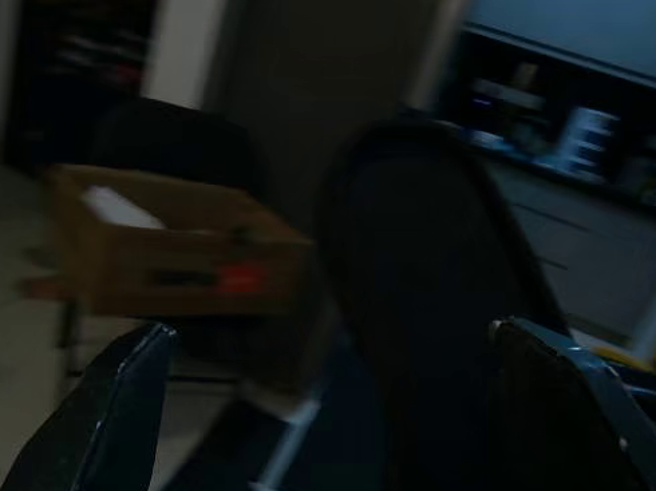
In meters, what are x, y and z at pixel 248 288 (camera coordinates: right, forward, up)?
(-0.154, 1.048, -0.083)

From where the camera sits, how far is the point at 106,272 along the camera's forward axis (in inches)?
33.95

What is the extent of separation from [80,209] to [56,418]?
3.009ft

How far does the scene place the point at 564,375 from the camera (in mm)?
85

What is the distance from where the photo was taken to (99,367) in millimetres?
83

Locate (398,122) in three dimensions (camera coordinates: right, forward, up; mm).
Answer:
(22, 174, 38)

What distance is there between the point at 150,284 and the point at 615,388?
0.906m

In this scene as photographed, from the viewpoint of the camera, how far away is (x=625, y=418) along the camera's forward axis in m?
0.076

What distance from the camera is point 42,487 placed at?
2.47 inches

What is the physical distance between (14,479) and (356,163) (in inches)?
4.88

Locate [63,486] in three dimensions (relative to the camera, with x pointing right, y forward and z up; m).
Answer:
(-0.032, 0.063, -0.029)

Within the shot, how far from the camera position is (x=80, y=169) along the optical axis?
103.3cm

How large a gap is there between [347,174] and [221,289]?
876 mm

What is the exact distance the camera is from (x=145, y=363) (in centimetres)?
8.8

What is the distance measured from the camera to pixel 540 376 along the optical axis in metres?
0.092

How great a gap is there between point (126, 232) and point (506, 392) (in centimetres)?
83.4

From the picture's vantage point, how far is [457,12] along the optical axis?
1194 millimetres
